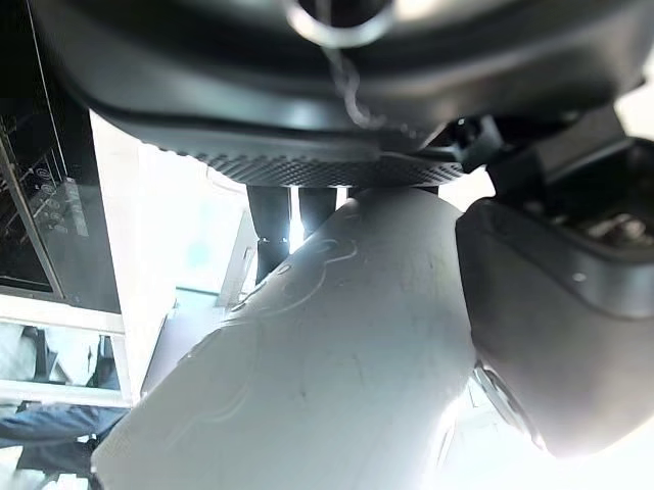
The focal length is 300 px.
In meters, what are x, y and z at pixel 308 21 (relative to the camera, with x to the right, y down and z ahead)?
(-0.004, -0.031, 0.039)

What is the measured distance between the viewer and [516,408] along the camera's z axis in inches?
2.60

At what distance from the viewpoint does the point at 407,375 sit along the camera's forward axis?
0.062m

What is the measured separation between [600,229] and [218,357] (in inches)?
2.84

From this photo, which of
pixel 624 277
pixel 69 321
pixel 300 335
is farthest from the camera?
pixel 69 321

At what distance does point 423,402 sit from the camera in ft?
0.200

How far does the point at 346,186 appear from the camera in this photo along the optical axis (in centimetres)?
9.4

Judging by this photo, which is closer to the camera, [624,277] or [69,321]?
[624,277]

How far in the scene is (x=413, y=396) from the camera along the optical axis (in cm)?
6.1

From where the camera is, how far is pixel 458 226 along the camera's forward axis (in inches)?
2.52

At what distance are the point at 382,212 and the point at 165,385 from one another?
0.071m

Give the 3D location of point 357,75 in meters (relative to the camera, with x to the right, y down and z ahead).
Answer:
(0.002, -0.027, 0.044)

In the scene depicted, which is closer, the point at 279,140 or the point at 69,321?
the point at 279,140

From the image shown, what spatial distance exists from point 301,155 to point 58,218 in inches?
20.63

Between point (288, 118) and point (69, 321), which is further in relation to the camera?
point (69, 321)

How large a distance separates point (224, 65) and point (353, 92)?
19 millimetres

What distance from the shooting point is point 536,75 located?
4.2cm

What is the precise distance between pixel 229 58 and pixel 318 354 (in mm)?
53

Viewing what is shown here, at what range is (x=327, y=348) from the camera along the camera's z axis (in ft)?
0.210

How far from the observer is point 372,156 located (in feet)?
0.207

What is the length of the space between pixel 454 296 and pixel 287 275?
0.142 feet

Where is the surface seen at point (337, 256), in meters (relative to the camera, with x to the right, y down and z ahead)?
(-0.001, -0.001, 0.082)

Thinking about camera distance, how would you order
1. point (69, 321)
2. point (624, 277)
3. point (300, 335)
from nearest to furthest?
point (624, 277) < point (300, 335) < point (69, 321)
